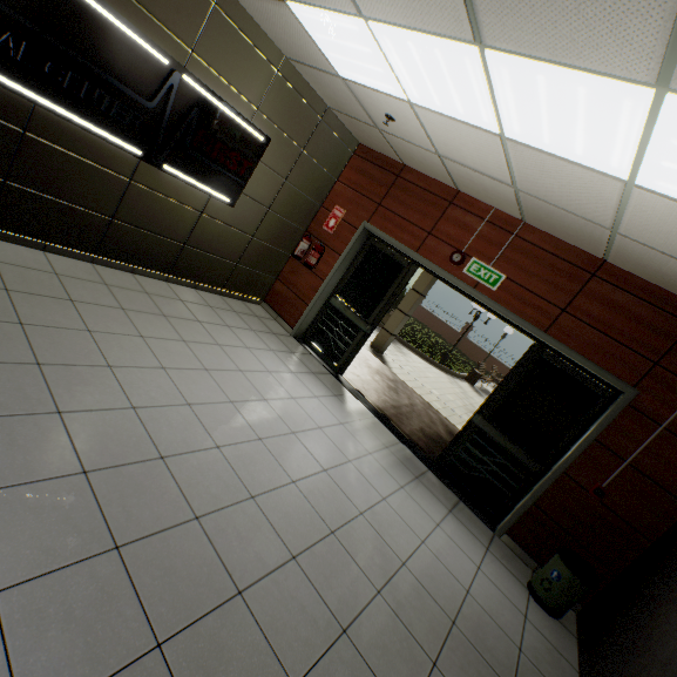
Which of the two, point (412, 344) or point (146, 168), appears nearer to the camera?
point (146, 168)

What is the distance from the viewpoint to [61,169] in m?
3.61

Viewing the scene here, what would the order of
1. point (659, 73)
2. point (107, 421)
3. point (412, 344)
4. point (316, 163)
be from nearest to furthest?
point (659, 73) < point (107, 421) < point (316, 163) < point (412, 344)

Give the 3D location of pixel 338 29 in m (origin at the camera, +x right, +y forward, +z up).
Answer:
(-0.01, 3.06, 2.60)

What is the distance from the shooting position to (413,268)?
577 centimetres

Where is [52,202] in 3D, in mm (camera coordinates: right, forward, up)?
(-2972, 3720, 1414)

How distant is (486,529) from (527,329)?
2.45 meters

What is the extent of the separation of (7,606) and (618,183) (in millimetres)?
4167

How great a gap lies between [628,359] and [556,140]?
8.93 feet

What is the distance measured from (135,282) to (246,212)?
1.87 meters

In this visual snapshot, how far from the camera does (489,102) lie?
8.99 ft

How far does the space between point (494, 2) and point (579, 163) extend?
1435mm

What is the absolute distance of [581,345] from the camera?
14.5 feet

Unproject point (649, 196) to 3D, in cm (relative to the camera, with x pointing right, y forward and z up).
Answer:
(215, 266, 99)

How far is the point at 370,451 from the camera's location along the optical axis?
4.56m

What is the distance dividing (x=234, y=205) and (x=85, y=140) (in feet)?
6.29

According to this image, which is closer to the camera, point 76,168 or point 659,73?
point 659,73

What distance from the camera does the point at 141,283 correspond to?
4703 millimetres

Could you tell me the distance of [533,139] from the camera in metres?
2.85

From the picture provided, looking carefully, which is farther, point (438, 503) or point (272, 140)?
point (272, 140)

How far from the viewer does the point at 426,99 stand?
129 inches

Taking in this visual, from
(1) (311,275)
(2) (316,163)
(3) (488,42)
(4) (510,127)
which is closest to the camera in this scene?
(3) (488,42)

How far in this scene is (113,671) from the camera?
1.53 m
